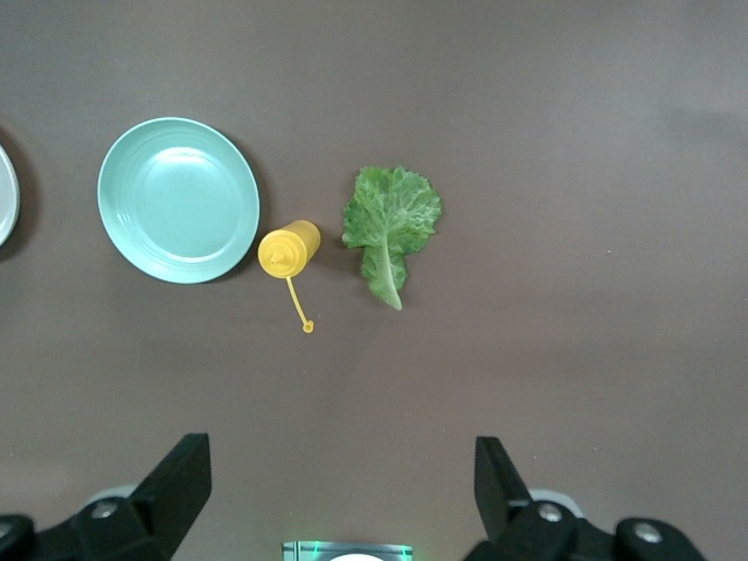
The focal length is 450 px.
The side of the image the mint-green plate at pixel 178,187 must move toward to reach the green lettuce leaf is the right.
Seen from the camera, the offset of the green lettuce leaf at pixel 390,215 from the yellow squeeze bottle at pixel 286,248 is 102 millimetres right, 49 millimetres up and 124 millimetres forward.
